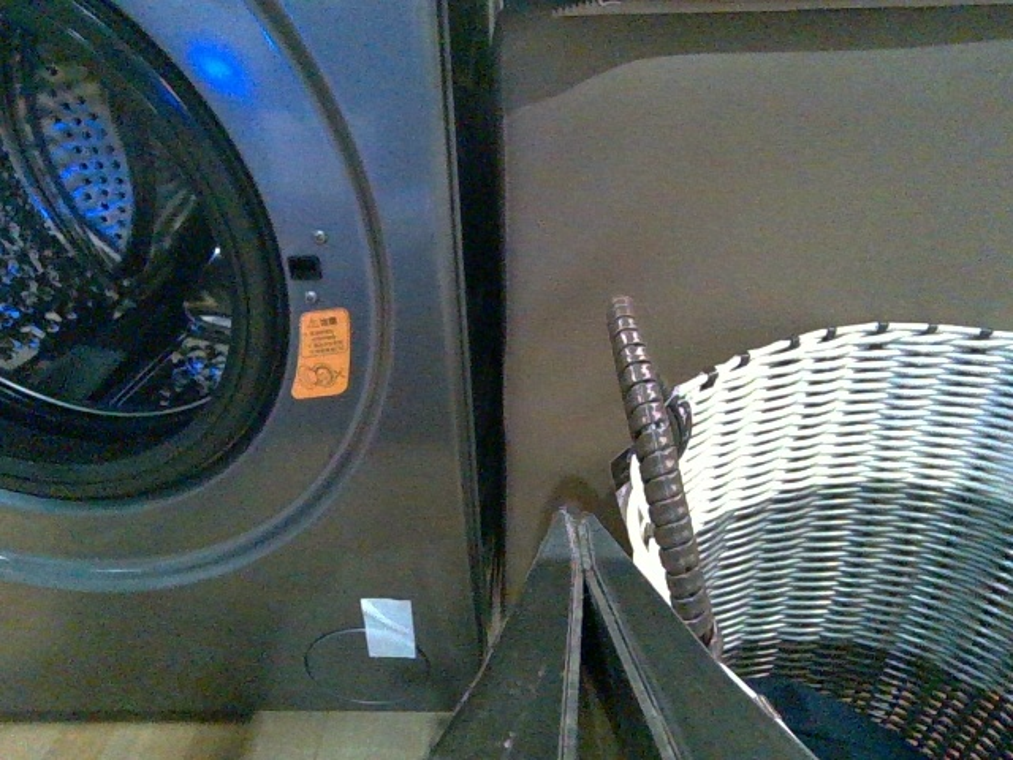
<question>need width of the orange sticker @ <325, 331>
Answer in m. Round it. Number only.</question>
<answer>0.03</answer>
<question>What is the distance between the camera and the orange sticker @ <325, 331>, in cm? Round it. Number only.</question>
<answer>39</answer>
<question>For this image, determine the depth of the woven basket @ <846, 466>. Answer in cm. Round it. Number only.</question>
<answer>43</answer>
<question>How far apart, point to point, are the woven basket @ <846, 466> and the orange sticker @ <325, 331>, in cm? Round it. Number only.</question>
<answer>36</answer>
